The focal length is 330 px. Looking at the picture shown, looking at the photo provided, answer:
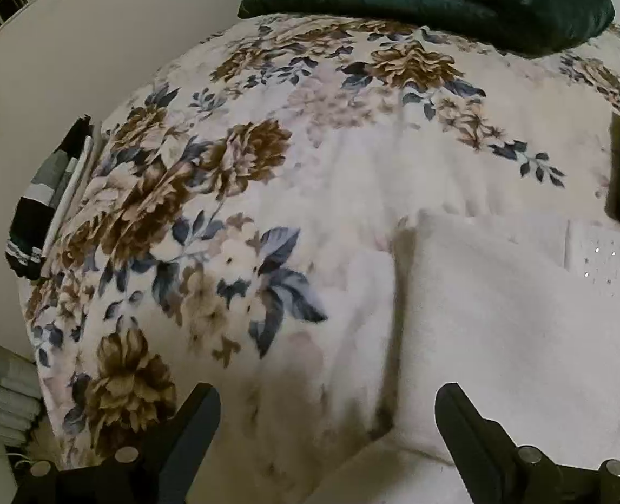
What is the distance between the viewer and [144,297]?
309 millimetres

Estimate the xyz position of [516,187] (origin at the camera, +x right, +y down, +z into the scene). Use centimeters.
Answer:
(19.6, -6.8, 27.3)

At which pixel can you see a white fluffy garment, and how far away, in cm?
(540,340), 17.4 cm

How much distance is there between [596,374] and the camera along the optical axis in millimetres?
150

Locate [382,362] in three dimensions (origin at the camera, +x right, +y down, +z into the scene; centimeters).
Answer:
(4.8, 7.3, 20.9)

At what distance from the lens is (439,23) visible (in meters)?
0.469

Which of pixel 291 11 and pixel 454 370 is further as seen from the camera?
pixel 291 11

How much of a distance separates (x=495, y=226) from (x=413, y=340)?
12.6cm

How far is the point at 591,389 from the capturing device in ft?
0.479

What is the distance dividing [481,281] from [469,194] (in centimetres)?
10.8

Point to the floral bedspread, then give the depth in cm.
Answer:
(194, 211), 35.1 cm

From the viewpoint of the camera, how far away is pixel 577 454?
0.128m

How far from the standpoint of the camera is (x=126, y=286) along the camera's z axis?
32.6 cm

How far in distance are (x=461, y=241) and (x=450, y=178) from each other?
10.4 cm

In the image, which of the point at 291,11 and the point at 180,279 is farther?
the point at 291,11

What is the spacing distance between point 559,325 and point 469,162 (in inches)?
7.27

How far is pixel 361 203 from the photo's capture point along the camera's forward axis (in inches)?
11.71

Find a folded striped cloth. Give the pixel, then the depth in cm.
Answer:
(48,195), 42.1 cm

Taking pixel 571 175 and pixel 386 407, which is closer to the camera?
pixel 386 407

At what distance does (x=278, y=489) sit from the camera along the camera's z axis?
7.56 inches
